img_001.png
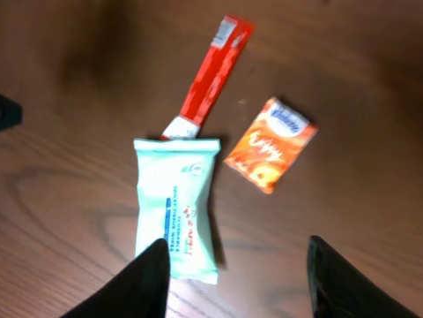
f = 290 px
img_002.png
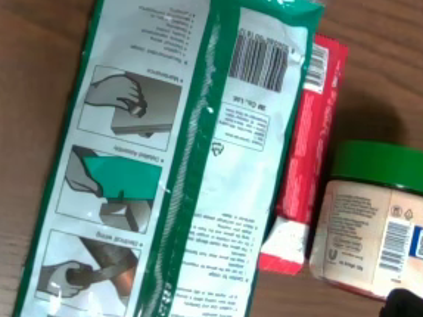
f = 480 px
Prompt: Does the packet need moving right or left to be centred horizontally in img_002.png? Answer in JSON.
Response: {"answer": "right"}

